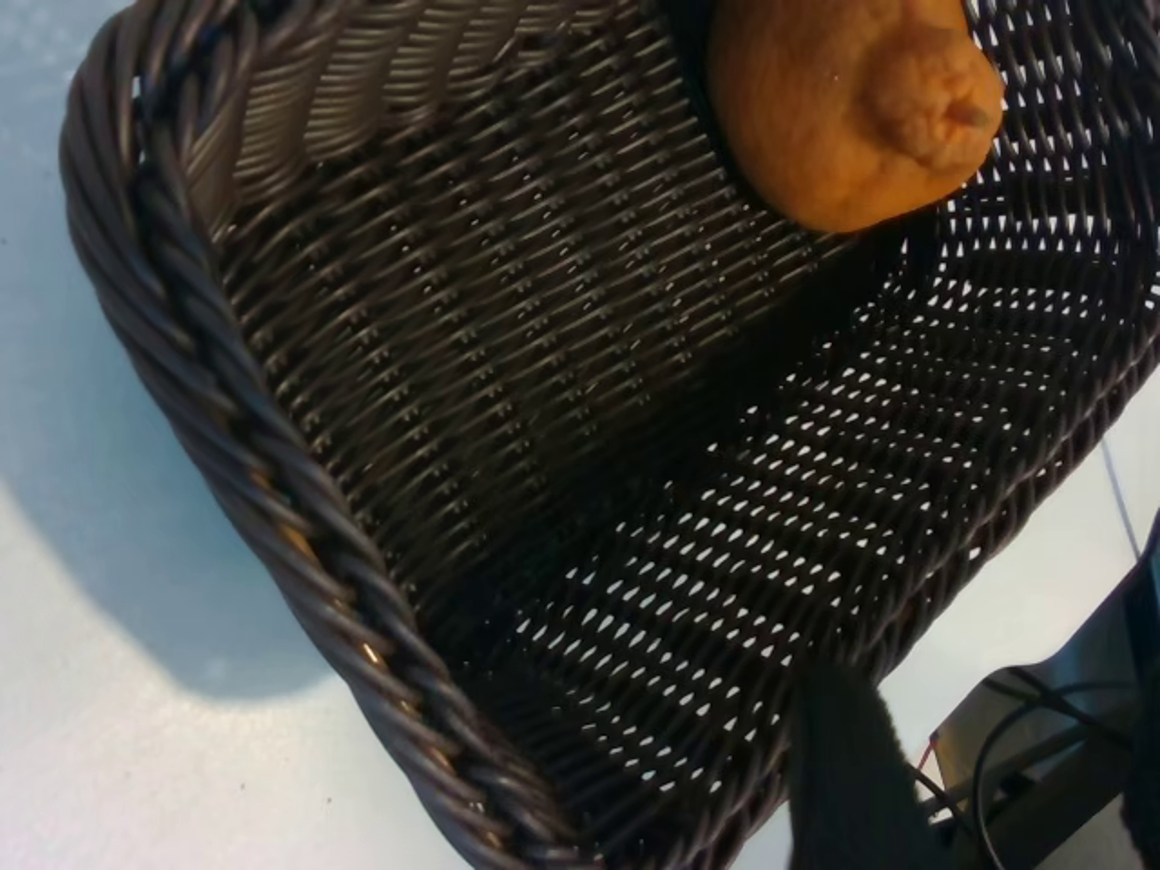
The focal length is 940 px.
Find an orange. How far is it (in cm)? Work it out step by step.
Location: (845, 100)
Endpoints: (718, 116), (1001, 116)
Apparent size = 1001 - 718 = 283 px
Real size ~ 6.9 cm
Depth = focal length * real size / apparent size = 940 * 6.9 / 283 = 22.9 cm
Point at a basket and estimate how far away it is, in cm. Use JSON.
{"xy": [198, 343], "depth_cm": 14.1}
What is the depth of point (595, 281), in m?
0.254
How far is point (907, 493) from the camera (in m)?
0.244
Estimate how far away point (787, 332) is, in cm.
29.5
